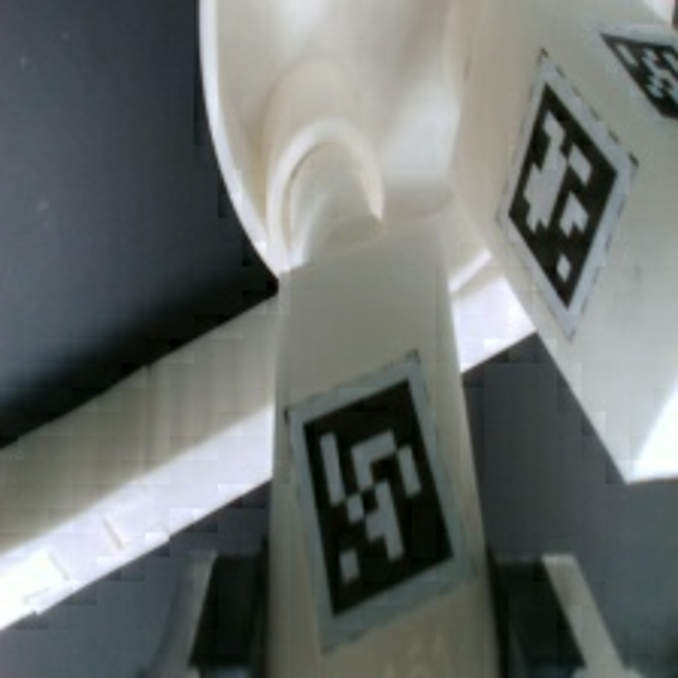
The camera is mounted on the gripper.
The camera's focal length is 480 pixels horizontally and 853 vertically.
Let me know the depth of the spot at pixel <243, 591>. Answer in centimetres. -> 7.7cm.
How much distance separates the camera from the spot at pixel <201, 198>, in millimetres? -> Depth: 154mm.
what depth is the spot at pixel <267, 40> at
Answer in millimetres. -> Maybe 128mm.
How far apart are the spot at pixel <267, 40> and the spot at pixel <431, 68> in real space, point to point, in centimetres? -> The distance is about 4.8cm.
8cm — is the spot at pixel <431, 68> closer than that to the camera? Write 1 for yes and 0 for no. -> 0
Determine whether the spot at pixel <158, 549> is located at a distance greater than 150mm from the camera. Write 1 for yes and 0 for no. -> 1
